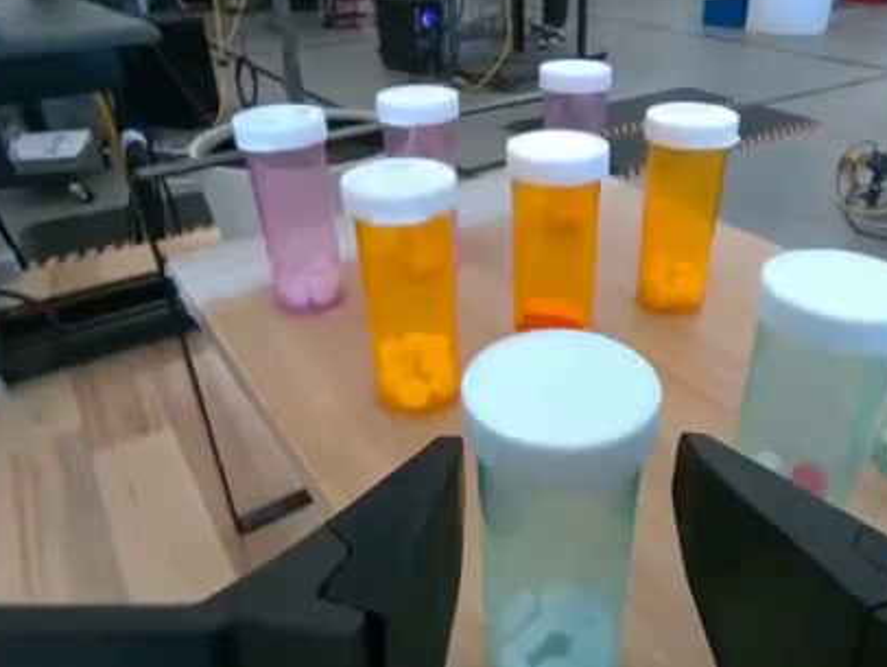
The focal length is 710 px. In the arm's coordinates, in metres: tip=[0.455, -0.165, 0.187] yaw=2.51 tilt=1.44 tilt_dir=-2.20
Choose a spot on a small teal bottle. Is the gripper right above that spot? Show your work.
Small teal bottle: pixel (562, 388)
Where the gripper would land: (572, 464)
Offset right in the picture ≈ -0.002 m
Offset up in the picture ≈ -0.009 m (measured parallel to the ground, though from here the point appears above the landing spot)
Picture right, in the arm's axes = (cos(yaw), sin(yaw)) = (cos(2.51), sin(2.51)) = (-0.807, 0.590)
Picture up, in the arm's axes = (-sin(yaw), cos(yaw)) = (-0.590, -0.807)
Move = offset right × picture right + offset up × picture up = -0.002 × (-0.807, 0.590) + (-0.009) × (-0.590, -0.807) = (0.007, 0.006) m
Target = tip + move = (0.455, -0.165) + (0.007, 0.006) = (0.462, -0.159) m
Distance to move = √(0.007² + 0.006²) = 0.009 m
Lined up (within 0.02 m)? 0.009 < 0.02, so yes
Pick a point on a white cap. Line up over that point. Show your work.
White cap: pixel (842, 300)
Where the gripper would land: (572, 464)
Offset right in the picture ≈ 0.044 m
Offset up in the picture ≈ 0.015 m
Picture right, in the arm's axes = (cos(yaw), sin(yaw)) = (cos(2.51), sin(2.51)) = (-0.807, 0.590)
Picture up, in the arm's axes = (-sin(yaw), cos(yaw)) = (-0.590, -0.807)
Move = offset right × picture right + offset up × picture up = 0.044 × (-0.807, 0.590) + 0.015 × (-0.590, -0.807) = (-0.044, 0.014) m
Target = tip + move = (0.455, -0.165) + (-0.044, 0.014) = (0.411, -0.151) m
Distance to move = √((-0.044)² + 0.014²) = 0.046 m
Lined up already (within 0.02 m)? 0.046 ≥ 0.02, so no
